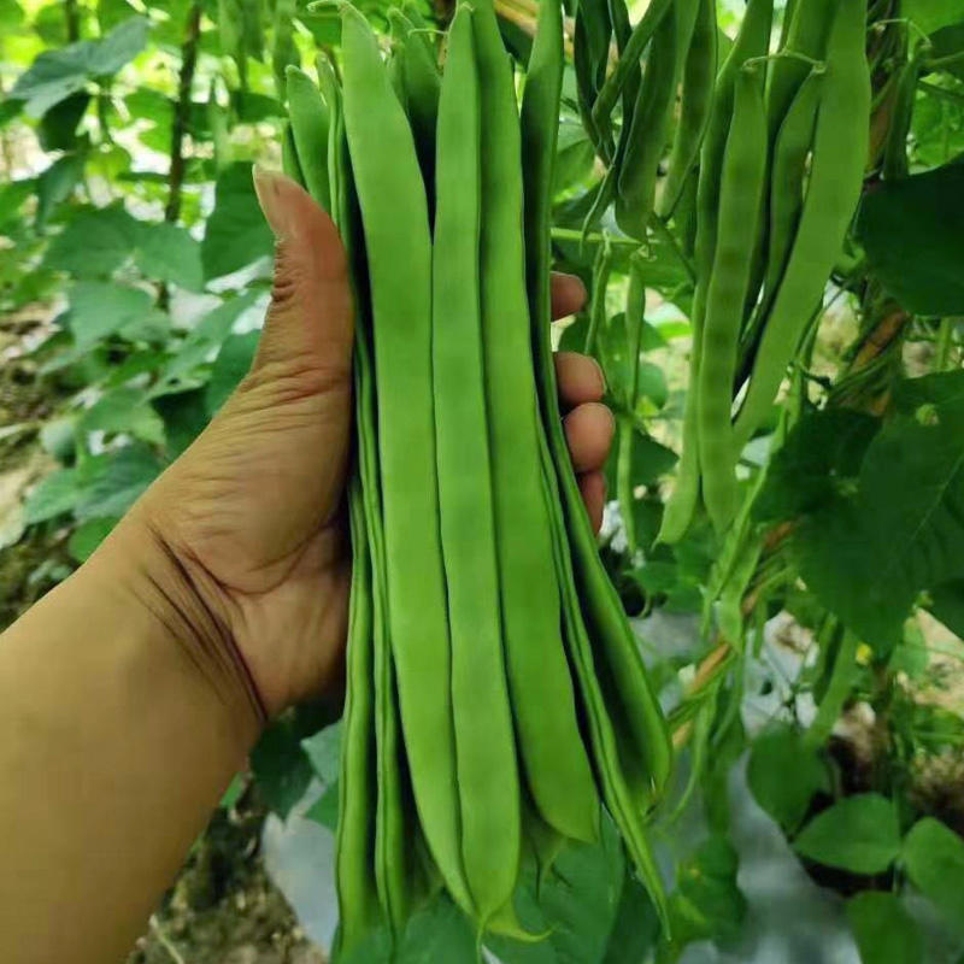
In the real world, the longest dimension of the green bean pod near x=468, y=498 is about 23 centimetres.
